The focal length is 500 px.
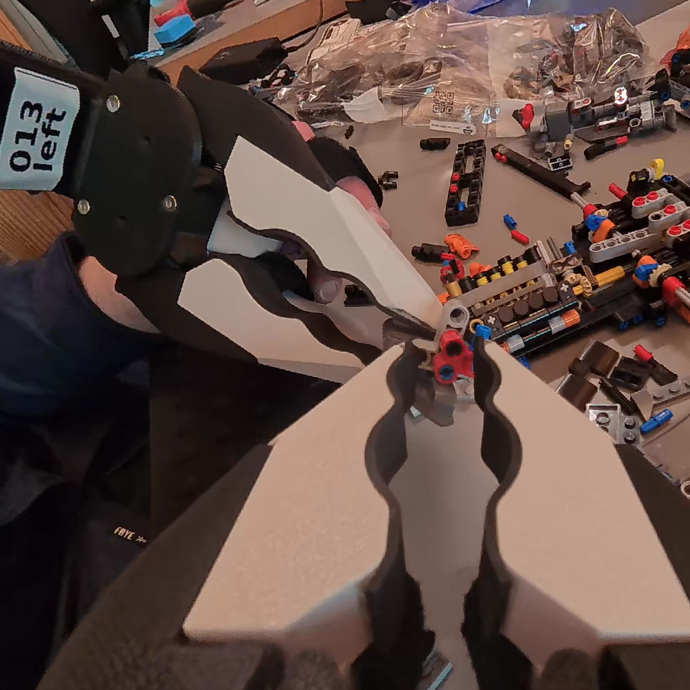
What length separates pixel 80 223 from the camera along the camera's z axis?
22.6 centimetres

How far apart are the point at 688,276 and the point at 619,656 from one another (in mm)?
237

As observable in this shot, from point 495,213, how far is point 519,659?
291 mm

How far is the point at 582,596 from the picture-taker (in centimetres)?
5.9

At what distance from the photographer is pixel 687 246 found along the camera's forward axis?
233 mm

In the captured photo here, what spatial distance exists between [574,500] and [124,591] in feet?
0.22

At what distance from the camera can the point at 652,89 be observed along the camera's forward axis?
36.6 cm

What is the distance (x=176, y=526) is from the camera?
81 mm

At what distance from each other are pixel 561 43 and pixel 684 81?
0.10m

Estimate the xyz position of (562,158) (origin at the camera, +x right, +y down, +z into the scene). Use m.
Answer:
(0.165, -0.139, 0.364)

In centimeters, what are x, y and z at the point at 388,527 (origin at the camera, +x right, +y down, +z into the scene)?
(0.7, 2.8, 7.5)

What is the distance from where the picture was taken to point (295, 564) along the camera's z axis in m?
0.07

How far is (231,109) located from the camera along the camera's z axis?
19.3 centimetres

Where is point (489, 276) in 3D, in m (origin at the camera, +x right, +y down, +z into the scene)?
(0.082, -0.037, 0.272)

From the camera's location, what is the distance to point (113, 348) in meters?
0.39

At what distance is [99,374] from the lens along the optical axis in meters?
0.42
